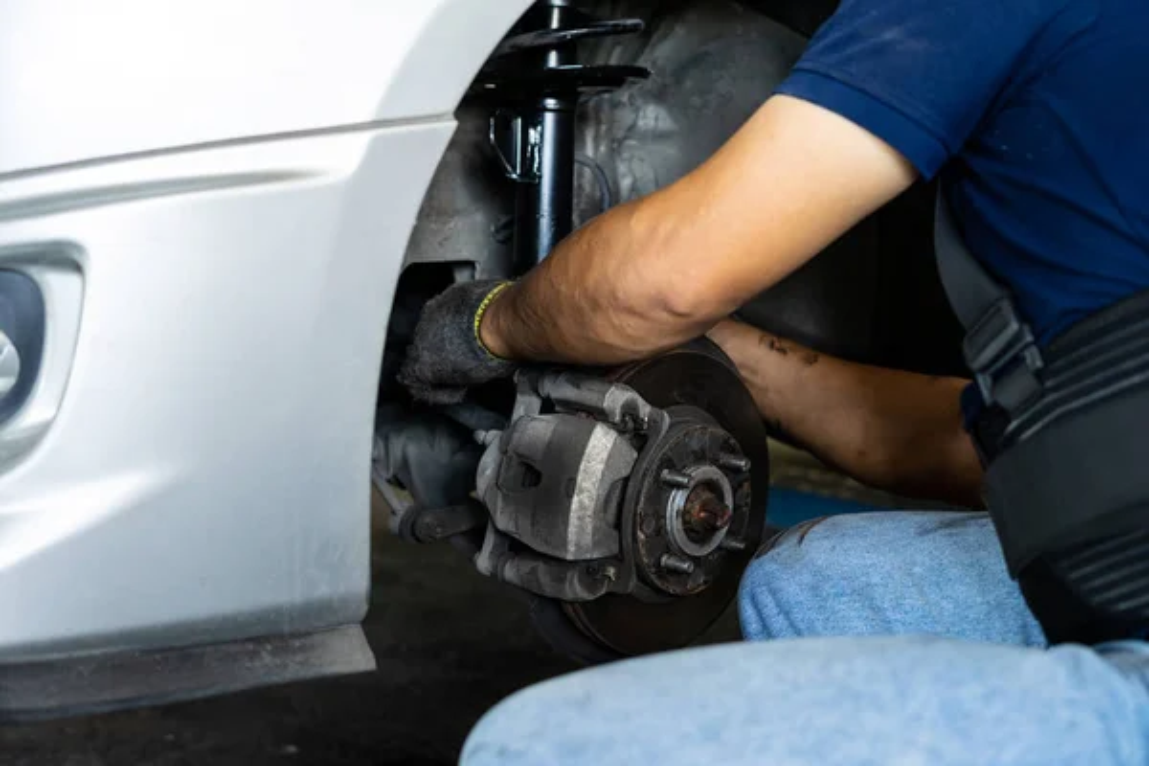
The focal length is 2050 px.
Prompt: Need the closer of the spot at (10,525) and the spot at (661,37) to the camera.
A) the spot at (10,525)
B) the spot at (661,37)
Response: A) the spot at (10,525)

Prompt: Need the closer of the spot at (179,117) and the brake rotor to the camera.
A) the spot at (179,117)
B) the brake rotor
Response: A) the spot at (179,117)

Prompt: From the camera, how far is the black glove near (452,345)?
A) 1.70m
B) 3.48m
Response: A) 1.70m

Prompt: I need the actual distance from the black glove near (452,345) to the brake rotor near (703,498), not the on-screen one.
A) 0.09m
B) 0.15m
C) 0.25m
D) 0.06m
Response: C) 0.25m

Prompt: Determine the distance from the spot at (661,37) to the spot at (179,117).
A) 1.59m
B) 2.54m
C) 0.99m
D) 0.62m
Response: D) 0.62m

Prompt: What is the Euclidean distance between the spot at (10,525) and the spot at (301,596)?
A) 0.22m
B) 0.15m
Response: A) 0.22m

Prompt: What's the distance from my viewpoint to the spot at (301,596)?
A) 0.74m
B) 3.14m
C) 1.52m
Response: C) 1.52m

